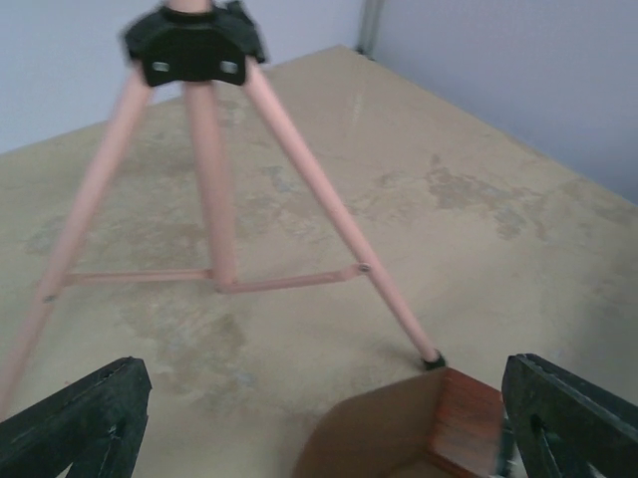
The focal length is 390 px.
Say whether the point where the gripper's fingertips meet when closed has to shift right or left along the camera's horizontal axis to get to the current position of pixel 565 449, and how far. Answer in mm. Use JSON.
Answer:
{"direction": "right", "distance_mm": 48}

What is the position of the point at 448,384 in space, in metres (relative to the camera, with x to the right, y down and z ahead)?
(0.050, 0.057, 0.151)

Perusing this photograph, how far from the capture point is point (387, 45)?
808 millimetres

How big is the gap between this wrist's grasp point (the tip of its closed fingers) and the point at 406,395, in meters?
0.095

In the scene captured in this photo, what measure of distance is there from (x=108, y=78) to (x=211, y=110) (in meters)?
0.406

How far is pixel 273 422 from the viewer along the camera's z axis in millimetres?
319

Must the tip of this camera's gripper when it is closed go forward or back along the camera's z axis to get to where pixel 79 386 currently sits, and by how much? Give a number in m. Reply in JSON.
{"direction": "back", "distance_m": 0.020}

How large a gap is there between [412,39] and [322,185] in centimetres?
66.3

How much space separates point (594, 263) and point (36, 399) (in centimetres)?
60.1

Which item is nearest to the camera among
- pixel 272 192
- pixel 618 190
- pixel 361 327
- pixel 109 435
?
pixel 109 435

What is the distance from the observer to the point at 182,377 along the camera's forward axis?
33.4 centimetres

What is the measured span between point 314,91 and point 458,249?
380 millimetres

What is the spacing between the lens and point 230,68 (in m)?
0.190

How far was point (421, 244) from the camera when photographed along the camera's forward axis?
1.529 feet

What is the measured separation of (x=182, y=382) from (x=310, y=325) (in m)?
0.125

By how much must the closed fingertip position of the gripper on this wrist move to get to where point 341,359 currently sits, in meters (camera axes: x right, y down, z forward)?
(0.018, 0.077, 0.266)

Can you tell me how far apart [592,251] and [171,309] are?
1.664ft

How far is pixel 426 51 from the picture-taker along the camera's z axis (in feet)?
2.467

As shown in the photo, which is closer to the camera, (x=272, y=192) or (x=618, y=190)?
(x=272, y=192)

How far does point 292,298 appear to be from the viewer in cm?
39.8

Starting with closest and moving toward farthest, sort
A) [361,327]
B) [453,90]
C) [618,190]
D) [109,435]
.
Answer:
[109,435] → [361,327] → [618,190] → [453,90]

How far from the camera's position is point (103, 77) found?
0.517 m

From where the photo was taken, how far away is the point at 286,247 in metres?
0.440

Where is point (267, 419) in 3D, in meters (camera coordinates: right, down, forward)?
(-0.043, 0.148, 0.320)

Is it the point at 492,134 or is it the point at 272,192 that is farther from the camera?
the point at 492,134

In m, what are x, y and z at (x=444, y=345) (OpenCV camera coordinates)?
(0.122, 0.103, 0.382)

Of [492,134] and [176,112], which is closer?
[176,112]
